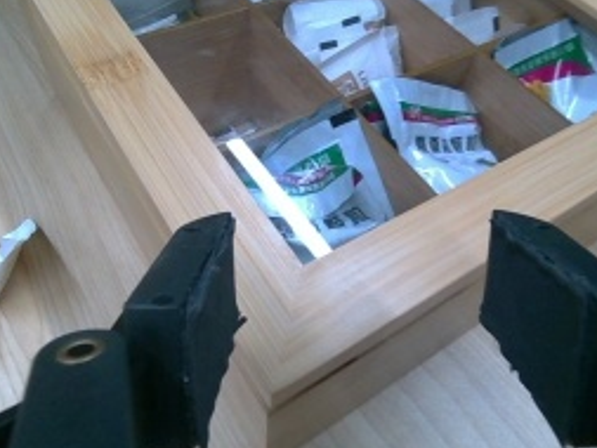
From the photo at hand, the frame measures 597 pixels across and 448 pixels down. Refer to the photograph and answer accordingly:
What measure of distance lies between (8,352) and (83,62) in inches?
4.63

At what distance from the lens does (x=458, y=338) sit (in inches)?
8.59

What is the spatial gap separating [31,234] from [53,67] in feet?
0.255

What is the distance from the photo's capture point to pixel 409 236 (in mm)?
138

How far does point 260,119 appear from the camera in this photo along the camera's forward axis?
25.3 centimetres

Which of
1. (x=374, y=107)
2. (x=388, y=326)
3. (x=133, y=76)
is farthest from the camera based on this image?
(x=374, y=107)

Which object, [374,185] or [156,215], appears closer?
[156,215]

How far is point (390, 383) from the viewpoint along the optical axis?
0.201m

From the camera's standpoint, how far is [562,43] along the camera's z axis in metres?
0.229

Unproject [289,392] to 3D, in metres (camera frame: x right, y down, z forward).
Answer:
(-0.002, 0.038, 0.118)

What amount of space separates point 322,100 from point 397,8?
0.080 metres

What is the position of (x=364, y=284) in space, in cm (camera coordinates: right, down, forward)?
(1.7, 1.5, 12.9)

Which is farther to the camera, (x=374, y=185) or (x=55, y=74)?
(x=55, y=74)

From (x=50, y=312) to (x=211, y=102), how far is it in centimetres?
11.6

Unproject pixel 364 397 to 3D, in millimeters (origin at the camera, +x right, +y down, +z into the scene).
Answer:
(25, 65, 192)

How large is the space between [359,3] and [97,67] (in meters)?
0.131

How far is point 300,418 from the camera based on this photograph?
15.1 cm

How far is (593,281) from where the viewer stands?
71 millimetres

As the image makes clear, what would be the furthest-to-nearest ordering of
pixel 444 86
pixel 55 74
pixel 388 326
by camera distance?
pixel 55 74 > pixel 444 86 > pixel 388 326

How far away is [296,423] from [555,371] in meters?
0.093

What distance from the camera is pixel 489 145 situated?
0.224 m

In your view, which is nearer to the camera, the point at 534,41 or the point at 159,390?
the point at 159,390

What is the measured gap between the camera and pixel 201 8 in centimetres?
25.6
